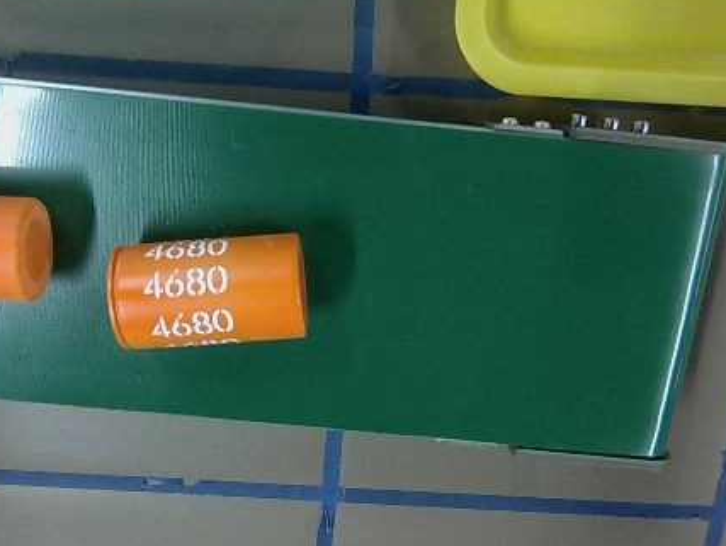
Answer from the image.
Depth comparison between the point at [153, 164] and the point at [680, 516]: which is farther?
The point at [680, 516]
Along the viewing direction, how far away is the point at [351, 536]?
47.5 cm
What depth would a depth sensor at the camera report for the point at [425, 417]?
38.1 cm
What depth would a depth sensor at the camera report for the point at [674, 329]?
37.6 cm
